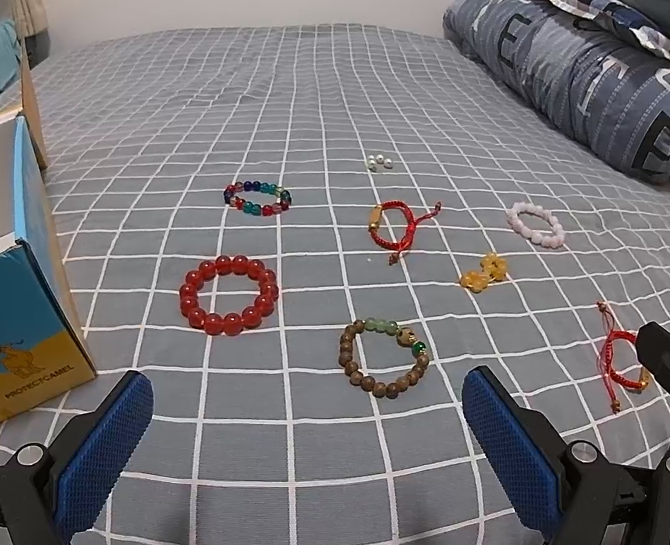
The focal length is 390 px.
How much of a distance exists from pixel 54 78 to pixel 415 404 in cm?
119.2

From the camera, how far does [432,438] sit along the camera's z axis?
0.639 ft

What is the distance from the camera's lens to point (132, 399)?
0.301ft

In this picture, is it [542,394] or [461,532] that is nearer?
[461,532]

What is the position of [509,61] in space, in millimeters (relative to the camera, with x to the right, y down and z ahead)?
(448, -524, 790)

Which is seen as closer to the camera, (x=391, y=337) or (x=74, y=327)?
(x=74, y=327)

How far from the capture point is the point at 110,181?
383mm

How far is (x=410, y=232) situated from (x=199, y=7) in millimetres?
1143

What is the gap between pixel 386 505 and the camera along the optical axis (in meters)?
0.17

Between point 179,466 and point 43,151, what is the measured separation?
0.48 metres

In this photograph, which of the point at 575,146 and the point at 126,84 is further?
the point at 126,84

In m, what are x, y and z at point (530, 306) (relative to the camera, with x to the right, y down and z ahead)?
(0.162, 0.028, 0.289)

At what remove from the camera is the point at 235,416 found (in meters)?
0.20

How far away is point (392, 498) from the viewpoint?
6.60 inches

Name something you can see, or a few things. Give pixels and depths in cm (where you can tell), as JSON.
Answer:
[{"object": "bed", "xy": [309, 109], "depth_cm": 62.0}, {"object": "wooden bead bracelet", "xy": [385, 358]}]

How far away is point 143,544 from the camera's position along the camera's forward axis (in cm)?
13.8

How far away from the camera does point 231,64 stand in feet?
2.77

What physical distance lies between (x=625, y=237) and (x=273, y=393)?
0.44 m
